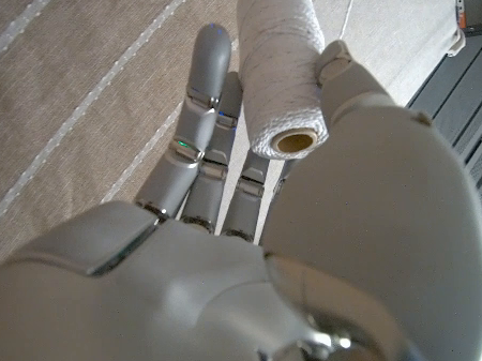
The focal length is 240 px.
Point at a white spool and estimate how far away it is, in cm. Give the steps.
Pixel: (281, 33)
Edge pixels: (240, 70), (313, 66)
Size in the image = sqrt((313 - 240)^2 + (70 - 66)^2) = 73 px
Actual size: about 3.8 cm
Depth = focal length * actual size / size in the image = 240 * 3.8 / 73 = 12.5 cm
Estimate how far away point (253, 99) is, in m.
0.118
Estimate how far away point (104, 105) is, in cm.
37.2
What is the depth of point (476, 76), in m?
1.427
